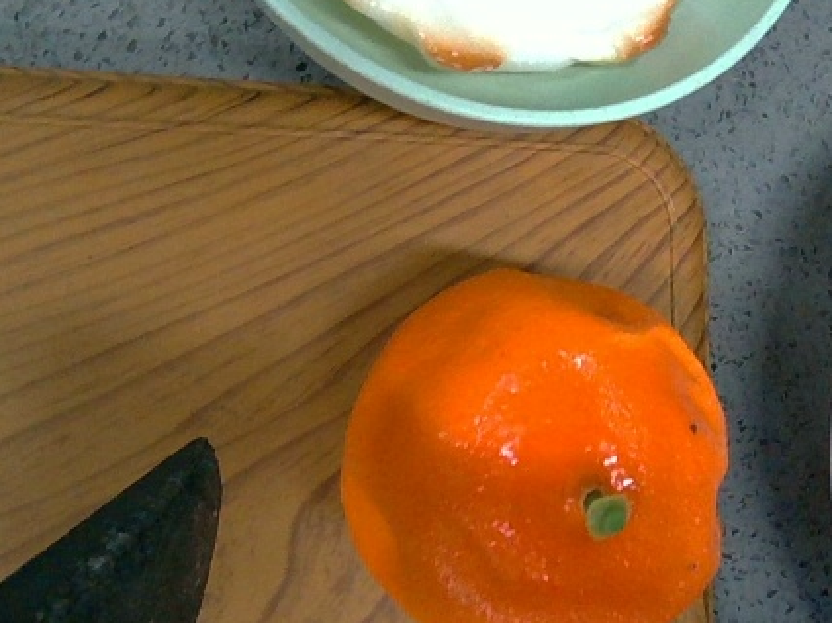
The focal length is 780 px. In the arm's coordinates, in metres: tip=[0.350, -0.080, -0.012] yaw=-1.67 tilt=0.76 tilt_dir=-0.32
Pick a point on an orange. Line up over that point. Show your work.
Orange: pixel (531, 465)
Spot straight below the gripper: (501, 473)
Offset right in the picture ≈ 0.005 m
Offset up in the picture ≈ 0.001 m
Picture right, in the arm's axes = (cos(yaw), sin(yaw)) = (cos(-1.67), sin(-1.67)) = (-0.099, -0.995)
Picture up, in the arm's axes = (-sin(yaw), cos(yaw)) = (0.995, -0.099)
Move = offset right × picture right + offset up × picture up = 0.005 × (-0.099, -0.995) + 0.001 × (0.995, -0.099) = (0.001, -0.005) m
Goal = tip + move = (0.350, -0.080) + (0.001, -0.005) = (0.351, -0.085) m
Distance to move = √(0.001² + (-0.005)²) = 0.005 m
Lined up before the move (within 0.02 m)? 0.005 < 0.02, so yes
